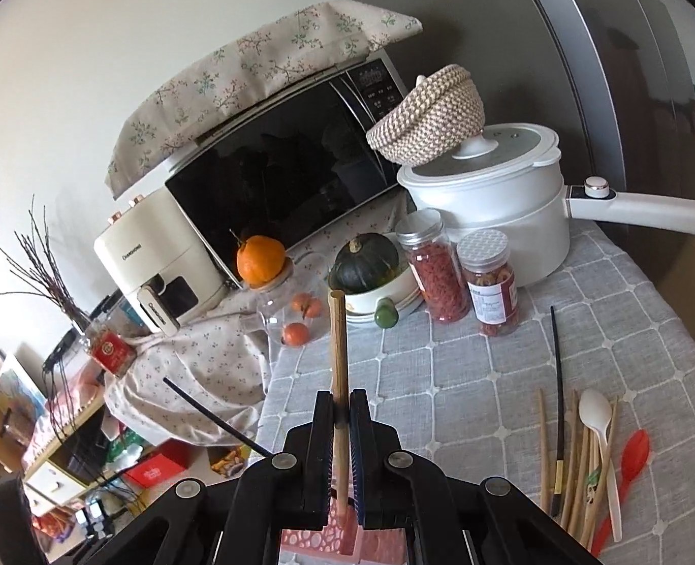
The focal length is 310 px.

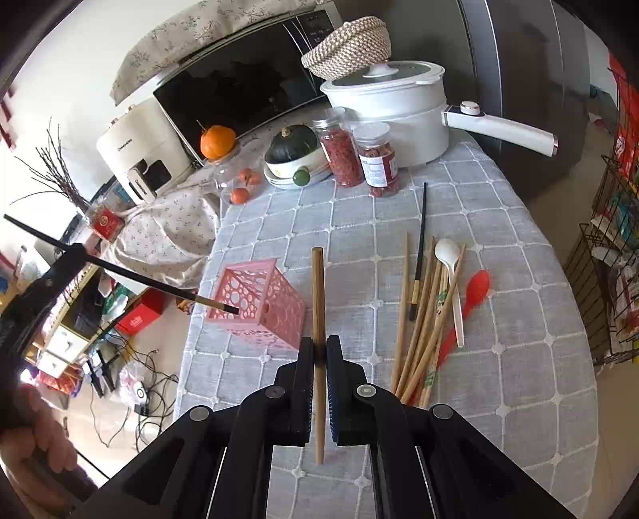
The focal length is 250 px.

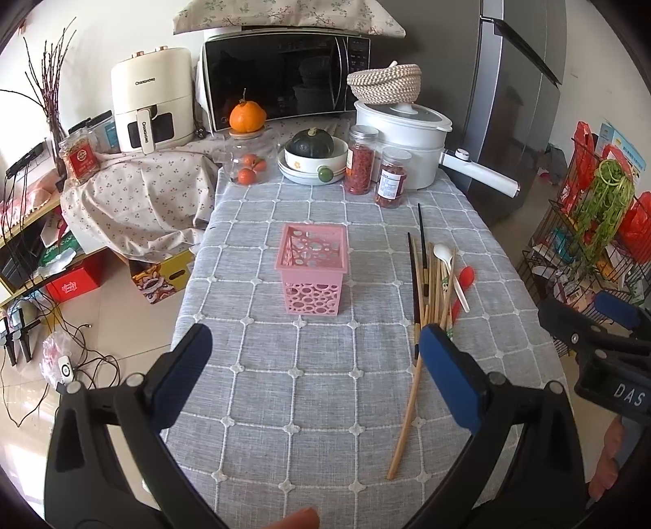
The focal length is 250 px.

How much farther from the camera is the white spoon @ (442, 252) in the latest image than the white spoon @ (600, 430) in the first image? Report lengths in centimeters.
21.2 cm
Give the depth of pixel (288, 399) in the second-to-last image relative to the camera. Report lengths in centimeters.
Roughly 7.1 cm
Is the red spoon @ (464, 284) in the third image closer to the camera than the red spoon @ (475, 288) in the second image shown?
Nope
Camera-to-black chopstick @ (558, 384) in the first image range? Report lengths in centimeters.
Roughly 25.5 cm
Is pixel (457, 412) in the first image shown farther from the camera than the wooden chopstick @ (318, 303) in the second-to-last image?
Yep
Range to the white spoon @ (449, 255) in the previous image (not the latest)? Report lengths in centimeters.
Roughly 28.1 cm
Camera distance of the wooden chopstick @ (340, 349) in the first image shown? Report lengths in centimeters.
Roughly 13.0 cm
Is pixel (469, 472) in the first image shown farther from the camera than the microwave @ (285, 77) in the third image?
Nope
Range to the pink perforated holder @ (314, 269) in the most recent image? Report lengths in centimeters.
Roughly 26.2 cm
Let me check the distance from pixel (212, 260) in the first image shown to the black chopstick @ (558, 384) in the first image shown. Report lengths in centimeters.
Roughly 66.4 cm
